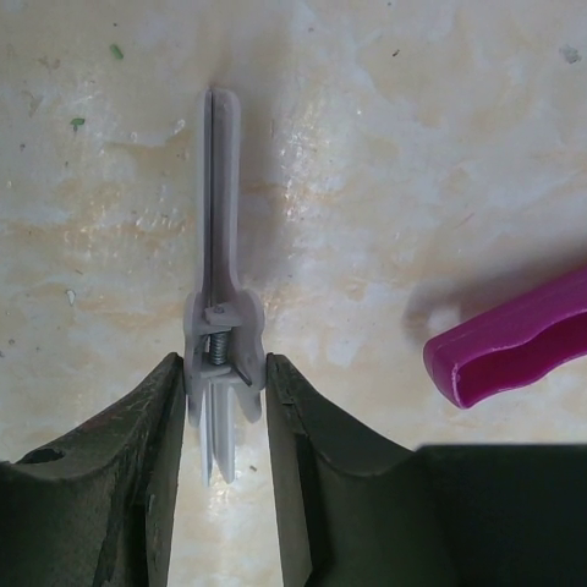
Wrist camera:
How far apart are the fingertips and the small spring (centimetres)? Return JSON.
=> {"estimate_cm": 0.9}
